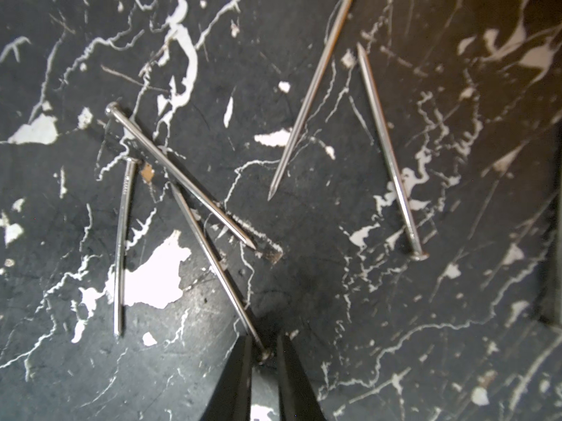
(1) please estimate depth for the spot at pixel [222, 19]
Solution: 8.8 cm
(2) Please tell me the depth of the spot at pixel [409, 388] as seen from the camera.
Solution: 9.9 cm
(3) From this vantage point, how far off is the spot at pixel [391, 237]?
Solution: 9.5 cm
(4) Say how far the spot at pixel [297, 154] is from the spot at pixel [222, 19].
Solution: 5.5 cm
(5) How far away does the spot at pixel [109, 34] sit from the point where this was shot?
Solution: 8.9 cm
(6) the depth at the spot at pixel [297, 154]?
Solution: 9.3 cm
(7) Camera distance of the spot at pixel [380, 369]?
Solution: 9.9 cm
